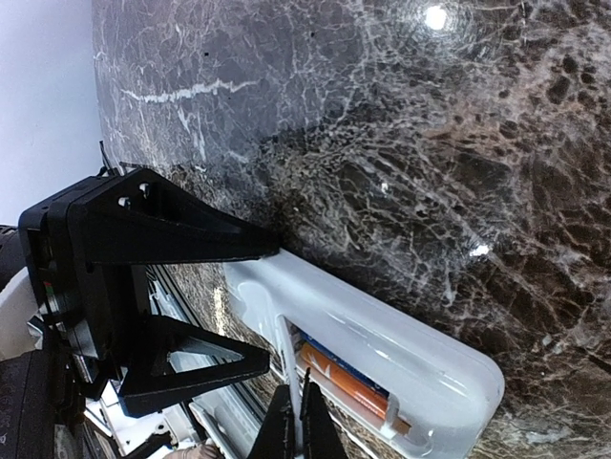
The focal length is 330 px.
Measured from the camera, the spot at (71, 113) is 507 mm away.
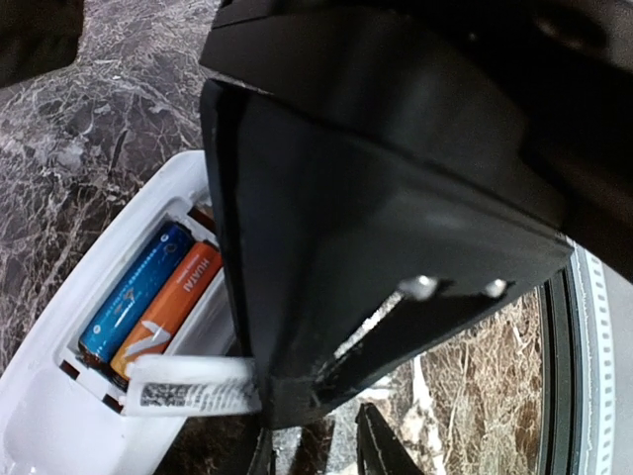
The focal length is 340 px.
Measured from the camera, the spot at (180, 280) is 85 mm away.
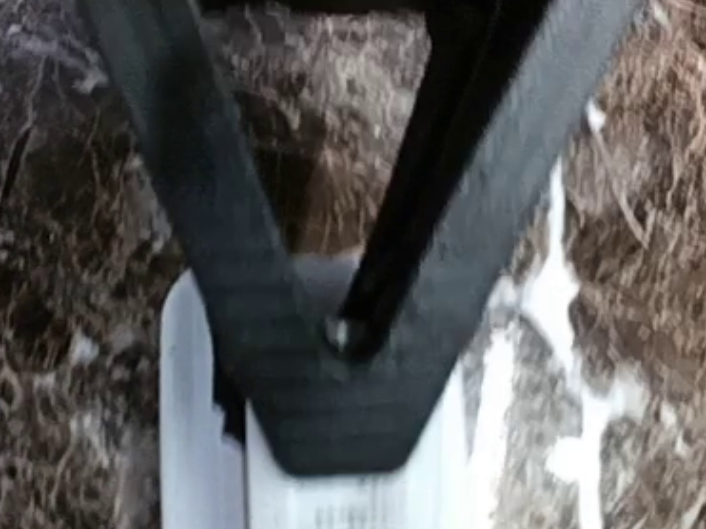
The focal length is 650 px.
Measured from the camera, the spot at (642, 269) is 144 mm away.
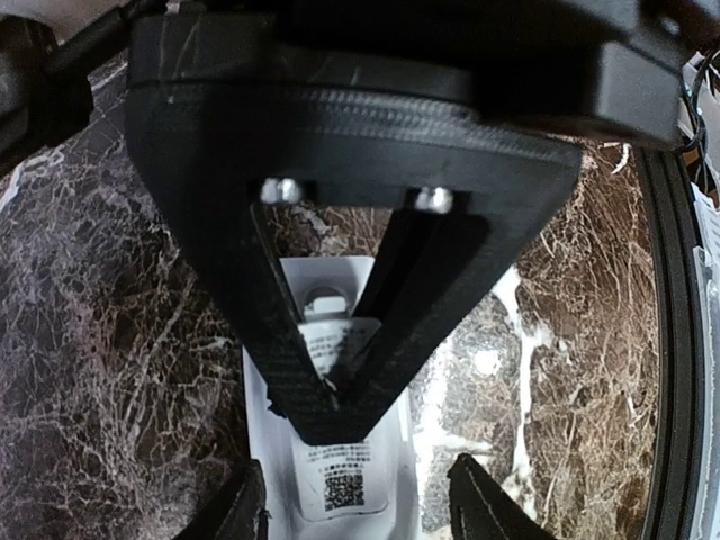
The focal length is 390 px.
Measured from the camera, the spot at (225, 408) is 114 mm away.
